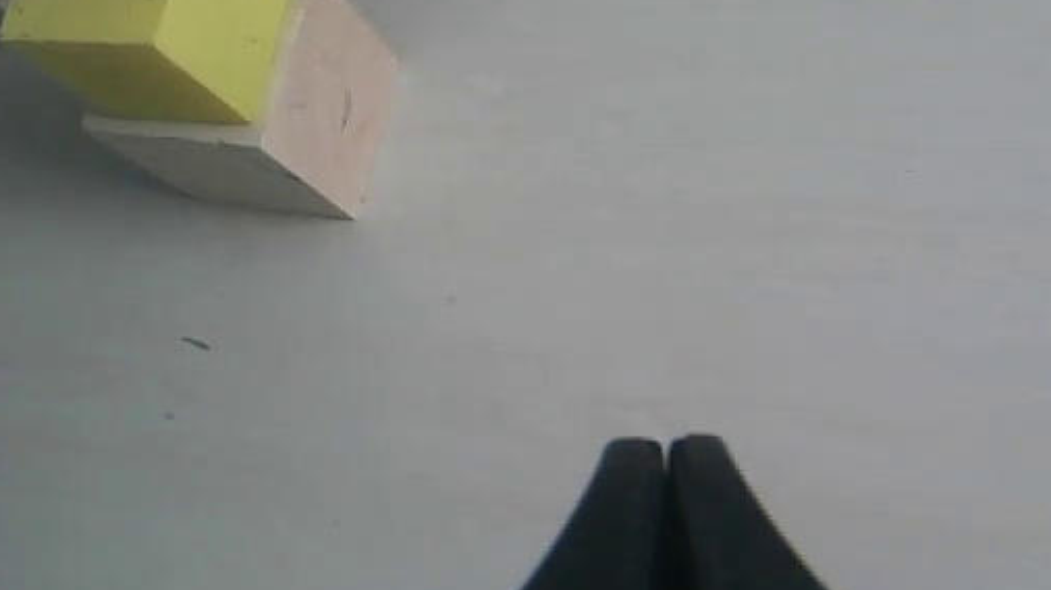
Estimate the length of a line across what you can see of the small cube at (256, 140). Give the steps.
Actual span ≈ 10.7 cm
Edge pixels: (185, 192), (386, 48)
Span in the image = √((386 − 185)² + (192 − 48)²) = 247 px
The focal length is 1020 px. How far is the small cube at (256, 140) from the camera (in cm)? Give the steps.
Distance = focal length × actual span ÷ span in the image = 1020 × 10.7 ÷ 247 = 44.2 cm
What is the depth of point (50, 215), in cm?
48.4
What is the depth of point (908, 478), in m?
0.37
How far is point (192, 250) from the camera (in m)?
0.46
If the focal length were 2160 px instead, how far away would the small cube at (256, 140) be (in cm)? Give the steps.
Distance = focal length × actual span ÷ span in the image = 2160 × 10.7 ÷ 247 = 93.6 cm
